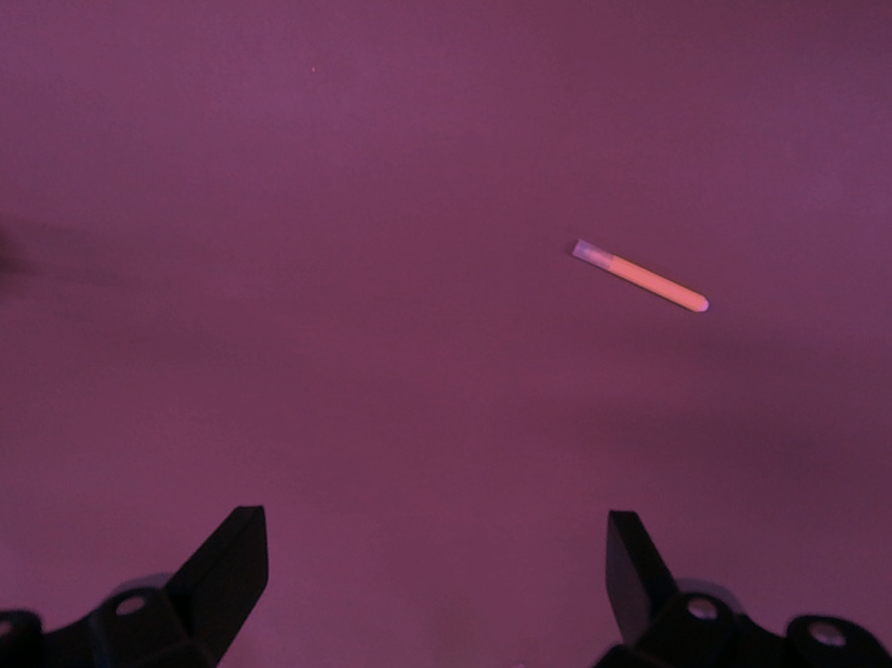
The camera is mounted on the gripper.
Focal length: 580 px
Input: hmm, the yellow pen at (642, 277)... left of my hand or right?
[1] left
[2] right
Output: [2] right
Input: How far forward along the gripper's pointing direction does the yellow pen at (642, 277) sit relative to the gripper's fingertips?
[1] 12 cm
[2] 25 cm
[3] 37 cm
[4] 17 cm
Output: [3] 37 cm
